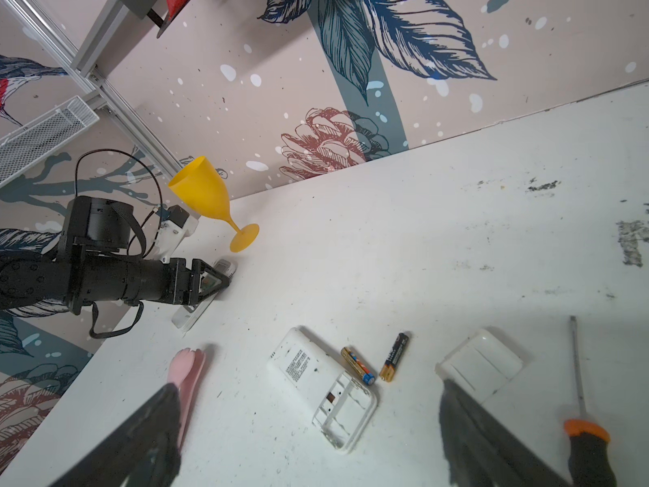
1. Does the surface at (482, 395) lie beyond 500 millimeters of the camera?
no
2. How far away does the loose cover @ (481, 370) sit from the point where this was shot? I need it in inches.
roughly 8.8 inches
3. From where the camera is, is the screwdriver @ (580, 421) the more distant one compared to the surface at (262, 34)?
no
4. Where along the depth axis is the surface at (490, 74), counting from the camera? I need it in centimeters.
roughly 40.4 centimeters
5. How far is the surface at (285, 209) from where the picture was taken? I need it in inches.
roughly 22.2 inches
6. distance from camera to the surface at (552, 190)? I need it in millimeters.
roughly 298 millimeters
